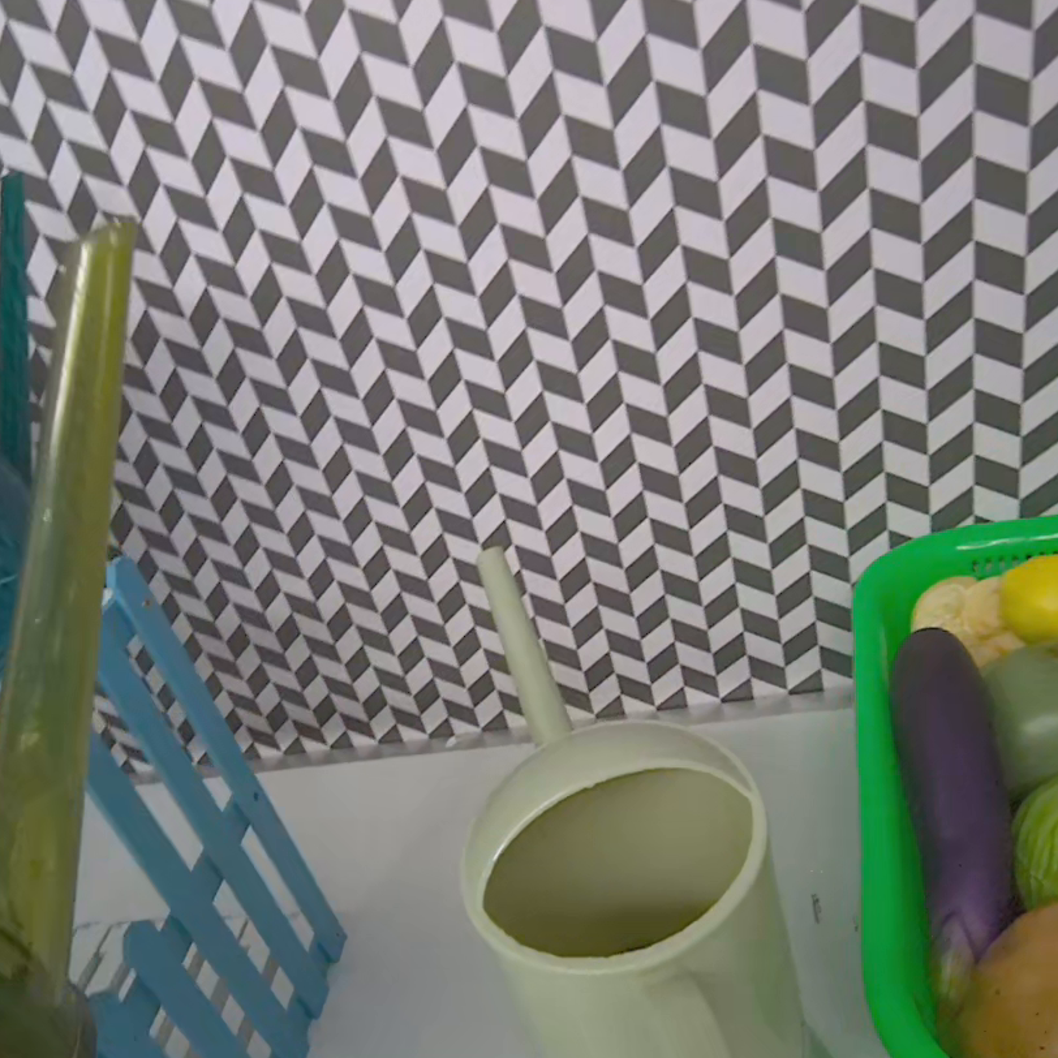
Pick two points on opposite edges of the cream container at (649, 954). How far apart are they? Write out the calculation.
Real size ≈ 9.8 cm
Edge pixels: (495, 958), (774, 878)
Size in the image = sqrt((774 - 495)^2 + (958 - 878)^2) = 290 px
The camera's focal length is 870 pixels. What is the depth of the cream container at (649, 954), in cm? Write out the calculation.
Depth = focal length * real size / size in the image = 870 * 9.8 / 290 = 29.4 cm
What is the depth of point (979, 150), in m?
0.432
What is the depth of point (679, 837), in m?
0.336
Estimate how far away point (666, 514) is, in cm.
58.1
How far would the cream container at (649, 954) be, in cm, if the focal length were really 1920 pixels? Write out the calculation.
Depth = focal length * real size / size in the image = 1920 * 9.8 / 290 = 64.9 cm
